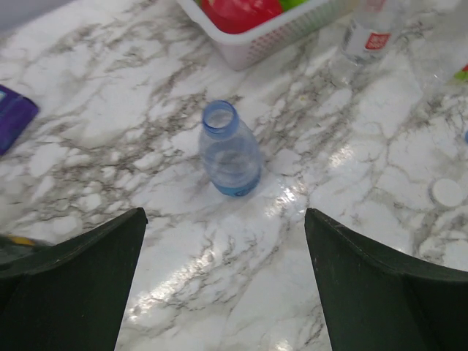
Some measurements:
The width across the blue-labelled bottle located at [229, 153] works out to 5.7 cm.
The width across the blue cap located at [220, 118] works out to 3.0 cm.
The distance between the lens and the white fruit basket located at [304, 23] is 40.7 cm.
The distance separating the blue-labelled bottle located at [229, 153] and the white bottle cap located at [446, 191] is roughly 30.2 cm.
